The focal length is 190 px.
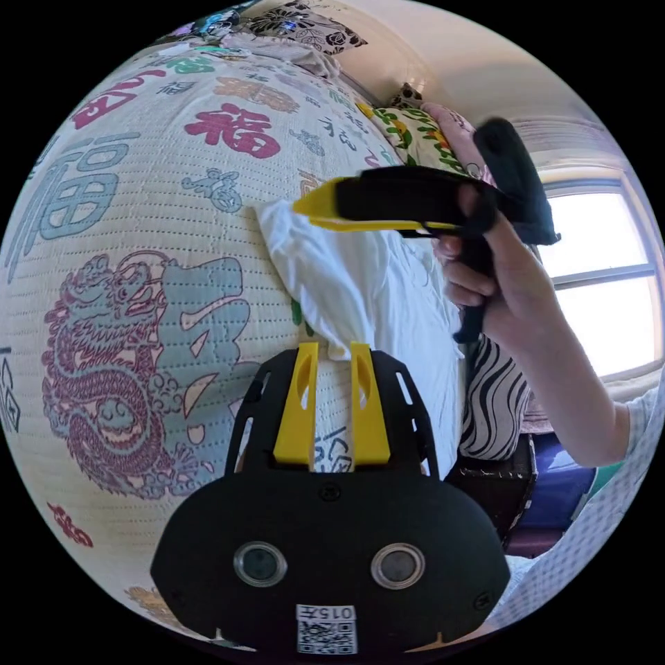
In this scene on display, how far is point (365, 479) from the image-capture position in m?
0.050

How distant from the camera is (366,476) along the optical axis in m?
0.050
